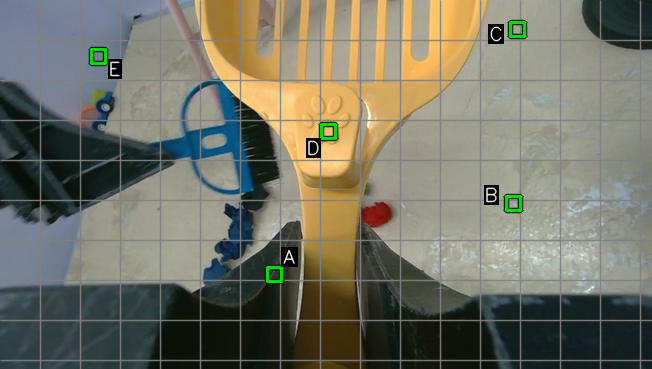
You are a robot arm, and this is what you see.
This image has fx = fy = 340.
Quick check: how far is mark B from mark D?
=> ~11.8in.
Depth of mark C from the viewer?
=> ~14.4in.
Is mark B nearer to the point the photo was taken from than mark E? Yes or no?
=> Yes.
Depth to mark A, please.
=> ~3.5in.
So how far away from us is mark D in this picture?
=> ~3.8in.
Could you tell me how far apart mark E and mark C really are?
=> ~33.6in.
